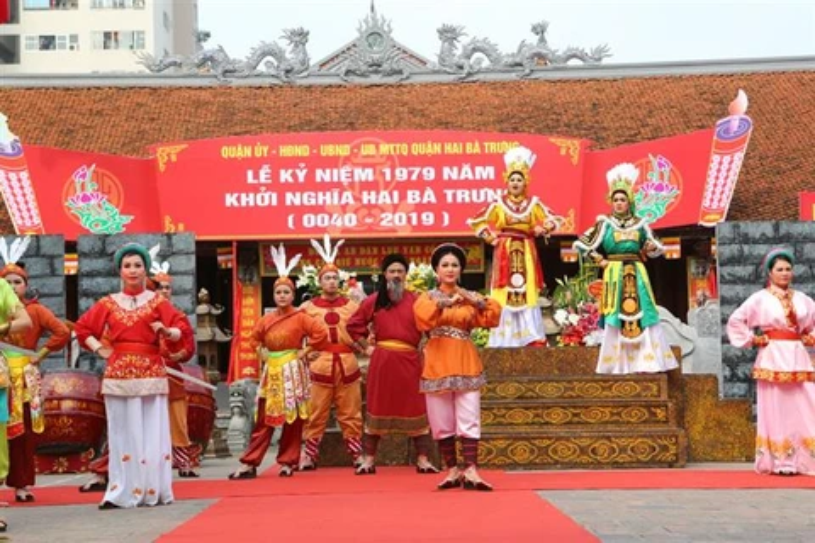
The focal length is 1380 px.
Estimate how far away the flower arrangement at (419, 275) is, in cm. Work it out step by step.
Endpoints: (421, 262), (421, 292)
True span ≈ 23.2 cm
Span in the image = 292 − 262 = 30 px
Depth = focal length × true span / span in the image = 1380 × 23.2 / 30 = 1067.2 cm
